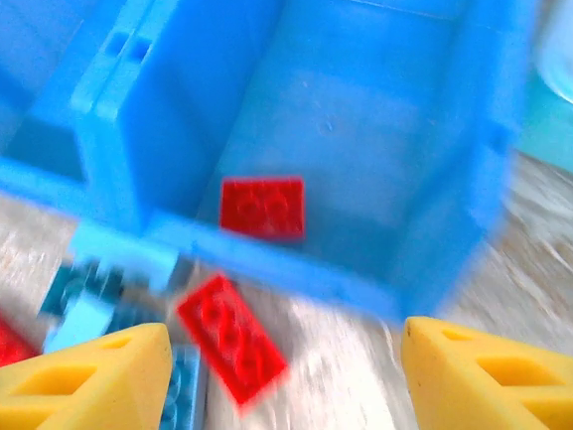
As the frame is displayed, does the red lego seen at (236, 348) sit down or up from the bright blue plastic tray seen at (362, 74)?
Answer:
down
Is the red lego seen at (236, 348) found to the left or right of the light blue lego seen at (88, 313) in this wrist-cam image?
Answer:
right
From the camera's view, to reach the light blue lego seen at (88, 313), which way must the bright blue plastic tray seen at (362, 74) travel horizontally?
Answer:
left
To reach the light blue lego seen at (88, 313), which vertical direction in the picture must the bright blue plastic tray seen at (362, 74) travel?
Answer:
down
